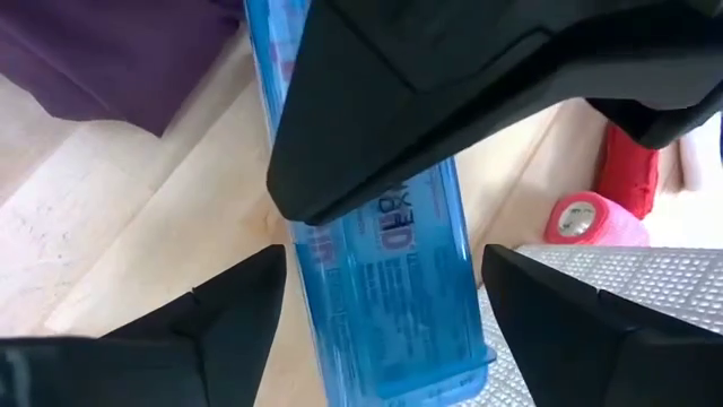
Input: Distance between end-effector fingertips and the case @ (389, 282)? [centimetres] Number only.
Output: 0.8
